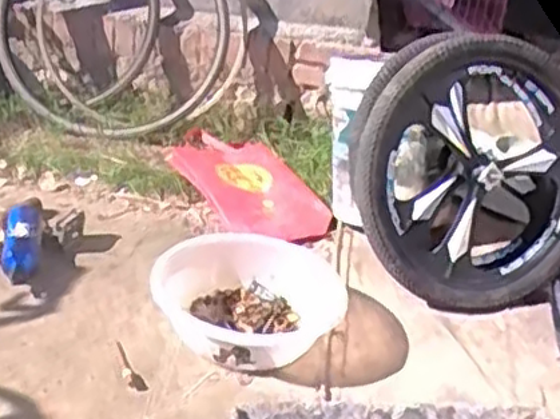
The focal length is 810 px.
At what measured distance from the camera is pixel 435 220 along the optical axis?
1563mm

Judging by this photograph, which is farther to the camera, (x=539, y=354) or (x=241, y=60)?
(x=241, y=60)

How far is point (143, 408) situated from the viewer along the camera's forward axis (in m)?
1.225

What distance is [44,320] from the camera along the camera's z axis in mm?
1378

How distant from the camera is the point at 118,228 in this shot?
1.633 m

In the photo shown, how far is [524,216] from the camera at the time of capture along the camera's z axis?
63.22 inches

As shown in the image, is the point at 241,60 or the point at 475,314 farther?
the point at 241,60

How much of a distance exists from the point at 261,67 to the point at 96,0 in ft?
1.377

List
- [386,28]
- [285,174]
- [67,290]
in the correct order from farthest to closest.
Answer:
[386,28], [285,174], [67,290]

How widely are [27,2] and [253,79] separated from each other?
1.836 feet

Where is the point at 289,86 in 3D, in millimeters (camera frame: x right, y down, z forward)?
(22, -302, 1974)

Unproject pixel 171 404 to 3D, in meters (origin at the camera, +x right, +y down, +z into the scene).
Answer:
(-0.166, 0.301, 1.235)

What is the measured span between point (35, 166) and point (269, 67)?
1.975ft

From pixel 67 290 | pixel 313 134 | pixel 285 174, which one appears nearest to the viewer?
pixel 67 290

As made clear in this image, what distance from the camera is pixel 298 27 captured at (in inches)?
75.06

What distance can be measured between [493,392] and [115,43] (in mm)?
1157

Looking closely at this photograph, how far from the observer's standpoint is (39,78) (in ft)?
6.459

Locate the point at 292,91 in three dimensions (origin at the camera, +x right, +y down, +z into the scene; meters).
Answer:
(0.029, -0.289, 1.979)

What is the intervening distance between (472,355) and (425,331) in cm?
8.9

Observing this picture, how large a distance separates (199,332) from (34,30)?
98.3 cm

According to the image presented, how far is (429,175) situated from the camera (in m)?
1.622

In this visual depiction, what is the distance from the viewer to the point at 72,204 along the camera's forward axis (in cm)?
167.8

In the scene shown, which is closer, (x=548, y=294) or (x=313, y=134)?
(x=548, y=294)
